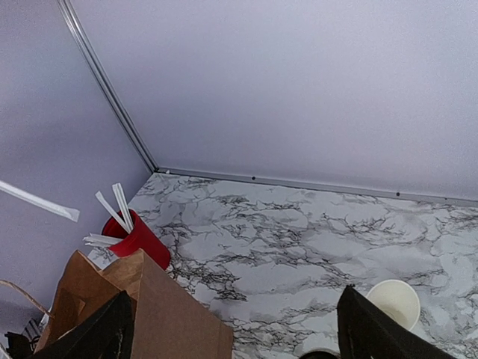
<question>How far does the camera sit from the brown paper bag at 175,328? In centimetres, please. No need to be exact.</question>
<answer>24</answer>
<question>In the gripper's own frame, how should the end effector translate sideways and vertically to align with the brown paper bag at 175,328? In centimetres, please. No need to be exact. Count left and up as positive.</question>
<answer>(6, -17)</answer>
